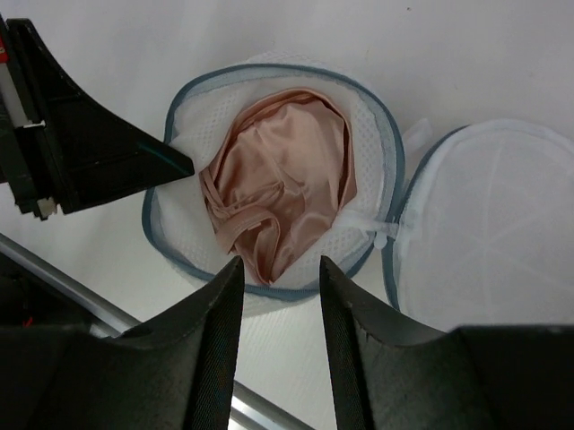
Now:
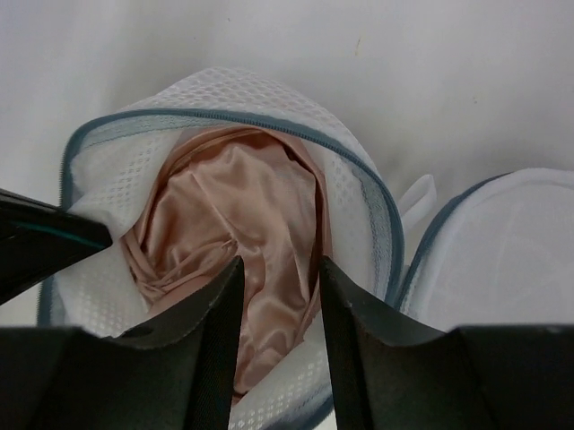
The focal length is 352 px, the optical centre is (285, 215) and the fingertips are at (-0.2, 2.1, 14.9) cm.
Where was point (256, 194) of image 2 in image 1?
[302, 142]
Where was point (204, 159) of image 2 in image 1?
[266, 117]
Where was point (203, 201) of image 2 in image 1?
[261, 152]
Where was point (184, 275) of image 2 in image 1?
[243, 205]
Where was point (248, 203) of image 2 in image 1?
[295, 150]
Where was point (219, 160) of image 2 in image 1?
[276, 117]
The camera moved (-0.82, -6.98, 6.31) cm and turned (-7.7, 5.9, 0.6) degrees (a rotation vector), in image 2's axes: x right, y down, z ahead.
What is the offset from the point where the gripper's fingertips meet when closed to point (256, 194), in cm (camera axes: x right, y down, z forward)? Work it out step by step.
In image 1: (302, 142)
Lens distortion: small
Without the rotation = (302, 142) rotated by (7.7, -5.9, -0.6) degrees = (265, 91)
Disparity in y = 91 - 194 = -103 px
Pixels from centre = 91 - 215 = -124 px
Depth = (focal length × move down - pixels from centre × move ahead) / disparity = (352 × (-6.98) - (-124) × 6.31) / (-103) = (-2456.96 - (-782.44)) / (-103) = -1674.52 / (-103) = 16.3 cm
Right of the camera = (x - centre x) × depth / focal length = (256 - 285) × 16.3 / 352 = -1.3 cm
Down from the camera = (y - centre y) × depth / focal length = (194 - 215) × 16.3 / 352 = -1.0 cm
From the fingertips = (right, down, depth) - fingertips = (-1.3, -1.0, 16.3) - (-0.2, 2.1, 14.9) = (-1.1, -3.1, 1.4) cm
Would the fingertips close on that exact spot? no
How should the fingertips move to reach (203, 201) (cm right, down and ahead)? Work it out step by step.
In image 1: (261, 152)
Lens distortion: small
Without the rotation = (261, 152) rotated by (7.7, -5.9, -0.6) degrees = (222, 101)
Disparity in y = 101 - 201 = -100 px
Pixels from centre = 101 - 215 = -114 px
Depth = (focal length × move down - pixels from centre × move ahead) / disparity = (352 × (-6.98) - (-114) × 6.31) / (-100) = (-2456.96 - (-719.34)) / (-100) = -1737.62 / (-100) = 17.4 cm
Right of the camera = (x - centre x) × depth / focal length = (203 - 285) × 17.4 / 352 = -4.1 cm
Down from the camera = (y - centre y) × depth / focal length = (201 - 215) × 17.4 / 352 = -0.7 cm
From the fingertips = (right, down, depth) - fingertips = (-4.1, -0.7, 17.4) - (-0.2, 2.1, 14.9) = (-3.9, -2.8, 2.5) cm
Would the fingertips close on that exact spot? no
